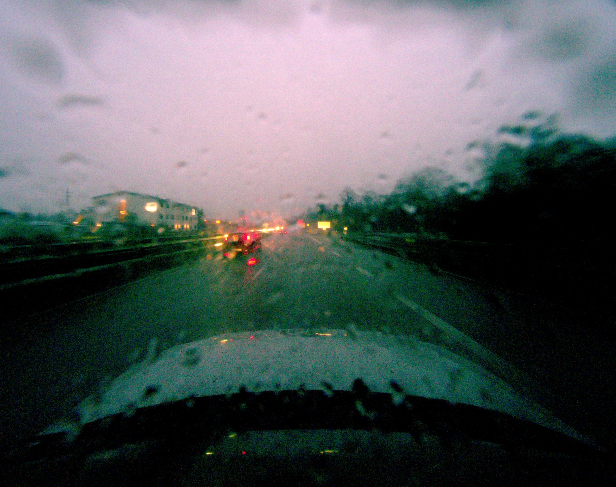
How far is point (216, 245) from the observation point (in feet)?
40.6

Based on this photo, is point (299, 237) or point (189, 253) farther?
point (299, 237)

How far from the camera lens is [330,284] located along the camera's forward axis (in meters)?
7.33

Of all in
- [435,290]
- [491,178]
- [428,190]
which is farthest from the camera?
[428,190]

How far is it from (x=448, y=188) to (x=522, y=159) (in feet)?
45.5

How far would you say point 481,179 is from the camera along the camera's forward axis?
84.3 ft

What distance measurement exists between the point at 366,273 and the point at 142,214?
7204 centimetres

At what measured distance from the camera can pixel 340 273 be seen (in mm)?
8999

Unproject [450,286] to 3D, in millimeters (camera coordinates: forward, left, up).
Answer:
(7529, -3852, -1123)

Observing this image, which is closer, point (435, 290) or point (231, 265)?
point (435, 290)

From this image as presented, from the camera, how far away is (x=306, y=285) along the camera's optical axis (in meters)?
7.33

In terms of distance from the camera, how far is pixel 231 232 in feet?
41.3

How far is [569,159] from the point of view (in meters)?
19.1

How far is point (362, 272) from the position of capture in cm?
910

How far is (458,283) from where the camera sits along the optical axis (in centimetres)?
789

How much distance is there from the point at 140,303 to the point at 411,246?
44.9 ft

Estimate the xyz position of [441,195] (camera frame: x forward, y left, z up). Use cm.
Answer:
(3728, -1825, 648)

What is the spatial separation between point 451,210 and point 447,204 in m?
1.01

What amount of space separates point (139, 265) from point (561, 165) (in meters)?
25.4

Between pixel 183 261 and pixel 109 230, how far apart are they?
4024cm

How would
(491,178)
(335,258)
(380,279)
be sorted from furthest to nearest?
(335,258) > (491,178) > (380,279)

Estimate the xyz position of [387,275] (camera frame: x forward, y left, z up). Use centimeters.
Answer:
(871, -250, -100)

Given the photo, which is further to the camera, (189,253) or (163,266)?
(189,253)
